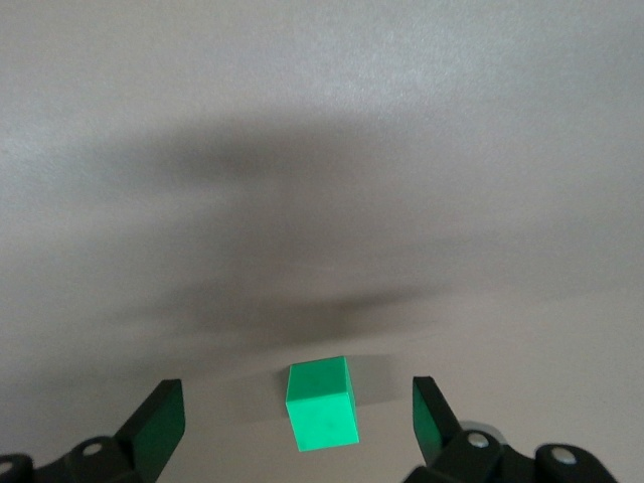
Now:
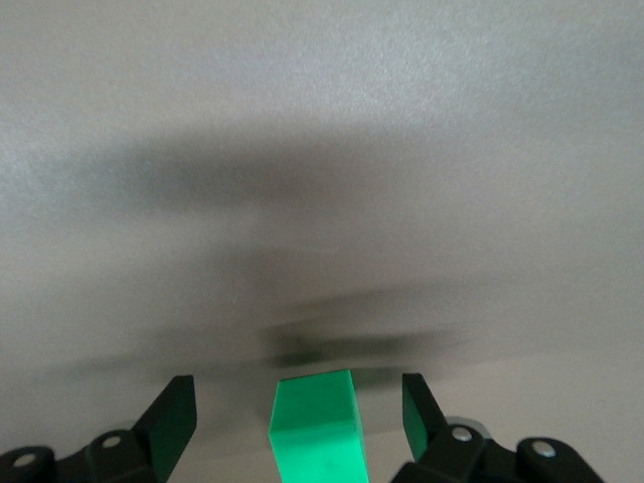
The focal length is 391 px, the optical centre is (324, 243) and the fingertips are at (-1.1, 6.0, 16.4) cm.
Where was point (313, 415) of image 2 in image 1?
[319, 387]
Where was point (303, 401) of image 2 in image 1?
[311, 377]
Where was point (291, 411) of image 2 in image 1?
[301, 386]
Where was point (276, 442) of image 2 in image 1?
[291, 408]
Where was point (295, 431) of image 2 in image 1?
[304, 400]
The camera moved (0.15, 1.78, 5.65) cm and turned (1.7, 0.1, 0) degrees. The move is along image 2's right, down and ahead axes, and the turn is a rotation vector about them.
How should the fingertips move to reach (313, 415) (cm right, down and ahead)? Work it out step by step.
Same point in image 1: (319, 387)
Lens distortion: small, but the shift is too small to rely on once the turn is undone
Estimated depth ≈ 15.7 cm
Right of the camera = (x − centre x) × depth / focal length = (313 − 324) × 15.7 / 391 = -0.4 cm
Down from the camera = (y − centre y) × depth / focal length = (415 − 243) × 15.7 / 391 = 6.9 cm
Offset = (right, down, depth) − fingertips = (-0.4, 6.9, 15.7) − (-1.1, 6.0, 16.4) = (0.7, 0.9, -0.7) cm
Between the fingers? yes
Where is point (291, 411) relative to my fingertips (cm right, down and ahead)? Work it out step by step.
Same point in image 1: (301, 386)
Lens distortion: small
Corrected for the turn = (301, 386) rotated by (-1.7, -0.1, 0) degrees = (300, 399)
Shift in y = 399 − 411 = -12 px
Pixels from centre = 399 − 243 = 156 px
Depth = (focal length × move down − pixels from centre × move ahead) / shift = (391 × 1.78 − 156 × 5.65) / (-12) = (695.98 − 881.4) / (-12) = -185.42 / (-12) = 15.5 cm
Right of the camera = (x − centre x) × depth / focal length = (291 − 324) × 15.5 / 391 = -1.3 cm
Down from the camera = (y − centre y) × depth / focal length = (411 − 243) × 15.5 / 391 = 6.7 cm
Offset = (right, down, depth) − fingertips = (-1.3, 6.7, 15.5) − (-1.1, 6.0, 16.4) = (-0.2, 0.7, -0.9) cm
Between the fingers? yes
